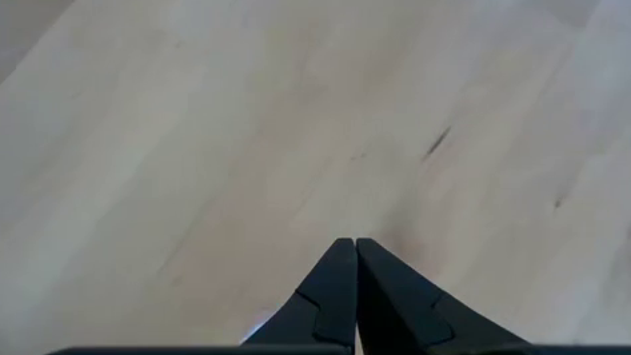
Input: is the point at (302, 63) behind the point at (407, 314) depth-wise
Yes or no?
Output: yes
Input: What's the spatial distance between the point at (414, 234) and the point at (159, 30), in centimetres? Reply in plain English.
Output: Approximately 20.5 cm.
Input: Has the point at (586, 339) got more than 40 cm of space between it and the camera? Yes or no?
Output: no
